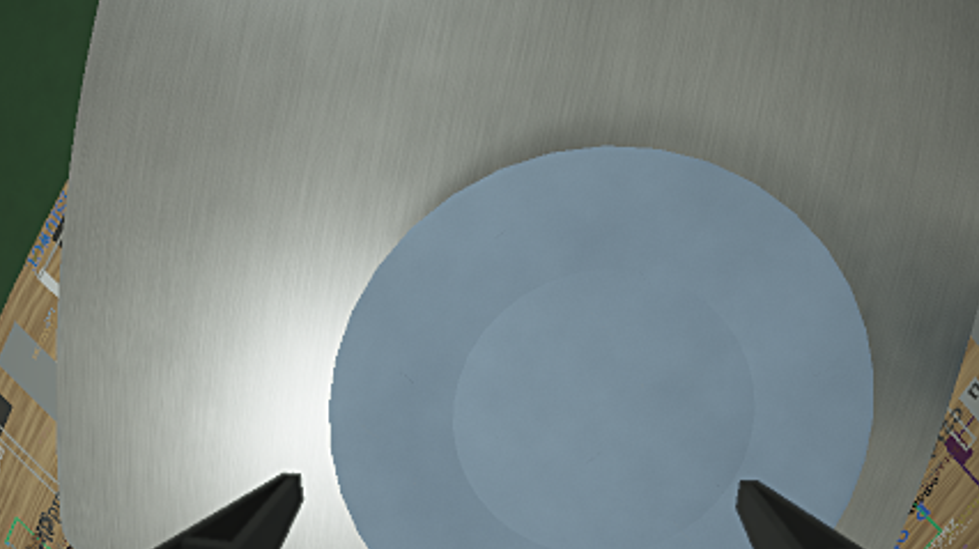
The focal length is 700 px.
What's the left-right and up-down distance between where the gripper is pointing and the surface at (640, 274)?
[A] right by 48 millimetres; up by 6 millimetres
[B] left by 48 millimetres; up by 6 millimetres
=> A
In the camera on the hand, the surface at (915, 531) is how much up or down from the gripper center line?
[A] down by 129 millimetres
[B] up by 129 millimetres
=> A
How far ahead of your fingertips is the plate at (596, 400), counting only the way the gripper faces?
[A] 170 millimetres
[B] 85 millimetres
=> A
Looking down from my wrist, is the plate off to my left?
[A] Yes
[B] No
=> B
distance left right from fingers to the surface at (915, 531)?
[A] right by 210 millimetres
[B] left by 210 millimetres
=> A
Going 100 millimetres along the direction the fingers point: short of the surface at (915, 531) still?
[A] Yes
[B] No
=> A
